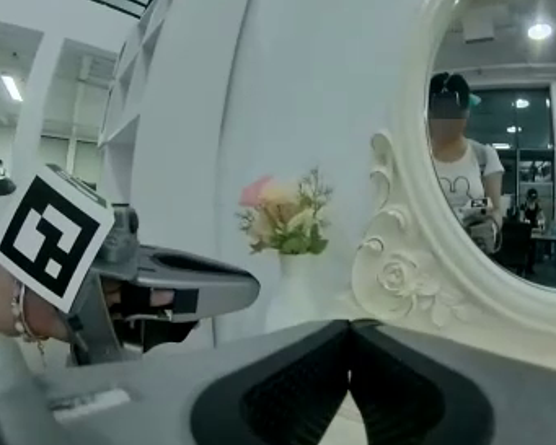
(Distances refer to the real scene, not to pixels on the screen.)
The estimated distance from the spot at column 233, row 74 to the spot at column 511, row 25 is 77.6 cm.
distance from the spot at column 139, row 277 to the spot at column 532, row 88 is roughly 52.0 cm
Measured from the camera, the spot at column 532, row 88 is 20.5 cm away.
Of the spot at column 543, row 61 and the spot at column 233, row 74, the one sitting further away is the spot at column 233, row 74.
